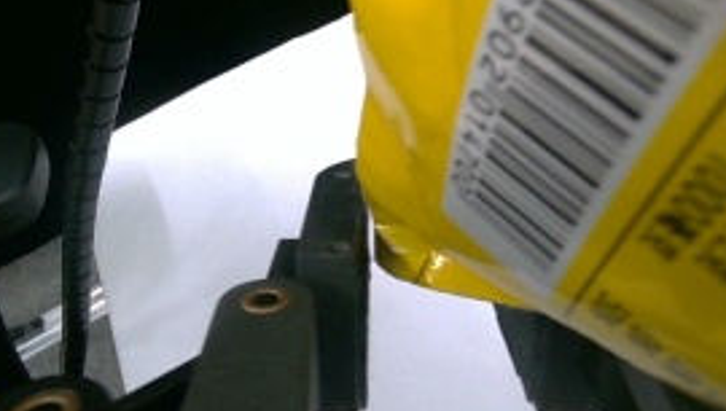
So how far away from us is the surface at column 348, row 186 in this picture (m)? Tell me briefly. Estimated at 0.107 metres.
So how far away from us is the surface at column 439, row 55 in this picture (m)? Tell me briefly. Estimated at 0.060 metres.
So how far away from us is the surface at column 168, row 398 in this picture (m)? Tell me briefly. Estimated at 0.072 metres.
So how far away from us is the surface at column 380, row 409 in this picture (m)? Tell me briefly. Estimated at 0.227 metres.
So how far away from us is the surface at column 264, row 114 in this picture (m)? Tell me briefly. Estimated at 0.380 metres.
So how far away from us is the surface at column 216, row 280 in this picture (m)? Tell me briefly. Estimated at 0.295 metres.
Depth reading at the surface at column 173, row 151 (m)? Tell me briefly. Roughly 0.380 metres from the viewpoint.
